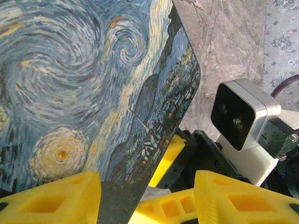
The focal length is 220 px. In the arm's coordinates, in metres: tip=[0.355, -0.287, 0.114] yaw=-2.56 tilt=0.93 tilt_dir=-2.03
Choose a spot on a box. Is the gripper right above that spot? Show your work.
Box: at (65, 69)
Going straight down, the gripper lands at: (112, 170)
Offset right in the image ~ -0.026 m
Offset up in the image ~ 0.048 m
Image right, in the arm's axes = (cos(yaw), sin(yaw)) = (cos(-2.56), sin(-2.56)) = (-0.836, -0.549)
Image up, in the arm's axes = (-sin(yaw), cos(yaw)) = (0.549, -0.836)
Move = offset right * image right + offset up * image up = -0.026 * (-0.836, -0.549) + 0.048 * (0.549, -0.836) = (0.048, -0.026) m
New position = tip + move = (0.355, -0.287) + (0.048, -0.026) = (0.403, -0.313) m
Distance to move = sqrt(0.048**2 + (-0.026)**2) = 0.055 m
Lined up (within 0.02 m)? 0.055 >= 0.02, so no
